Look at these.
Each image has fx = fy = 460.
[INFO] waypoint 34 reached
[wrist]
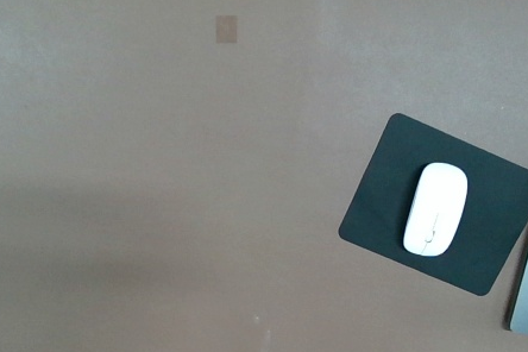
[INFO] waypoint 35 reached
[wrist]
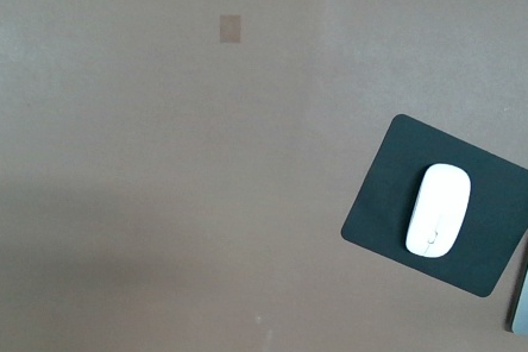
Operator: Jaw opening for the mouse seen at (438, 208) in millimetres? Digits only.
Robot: 61
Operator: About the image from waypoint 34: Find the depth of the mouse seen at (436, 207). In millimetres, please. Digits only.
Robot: 530
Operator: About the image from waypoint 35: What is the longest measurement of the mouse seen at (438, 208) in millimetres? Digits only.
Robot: 111
